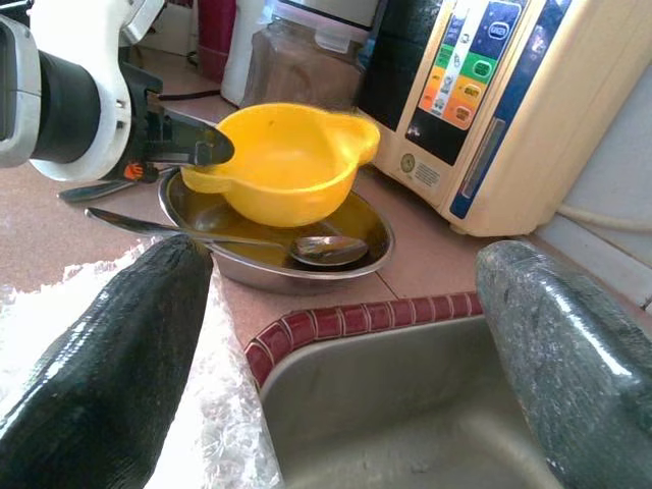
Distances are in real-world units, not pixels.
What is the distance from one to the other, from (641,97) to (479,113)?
18.3cm

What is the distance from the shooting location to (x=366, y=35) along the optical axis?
0.453 meters

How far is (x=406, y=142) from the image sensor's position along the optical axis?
0.416m

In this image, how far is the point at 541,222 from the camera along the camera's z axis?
1.410 feet

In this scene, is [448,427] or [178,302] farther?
[448,427]

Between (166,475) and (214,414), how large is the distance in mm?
20

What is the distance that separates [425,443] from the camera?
368 mm

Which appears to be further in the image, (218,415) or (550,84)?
(550,84)

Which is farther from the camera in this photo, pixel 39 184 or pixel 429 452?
pixel 429 452

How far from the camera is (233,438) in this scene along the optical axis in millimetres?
121

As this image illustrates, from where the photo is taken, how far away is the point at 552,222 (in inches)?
18.15

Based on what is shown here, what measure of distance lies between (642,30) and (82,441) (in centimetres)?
43.1

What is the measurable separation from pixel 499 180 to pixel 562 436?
307mm

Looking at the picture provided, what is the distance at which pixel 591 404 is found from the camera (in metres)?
0.060

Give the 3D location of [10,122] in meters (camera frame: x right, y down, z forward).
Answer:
(-0.123, -0.044, 0.156)

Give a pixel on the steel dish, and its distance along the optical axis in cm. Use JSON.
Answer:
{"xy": [372, 239], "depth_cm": 29.9}

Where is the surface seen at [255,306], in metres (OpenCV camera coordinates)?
(-0.042, 0.040, 0.234)

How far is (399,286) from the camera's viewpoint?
0.986ft
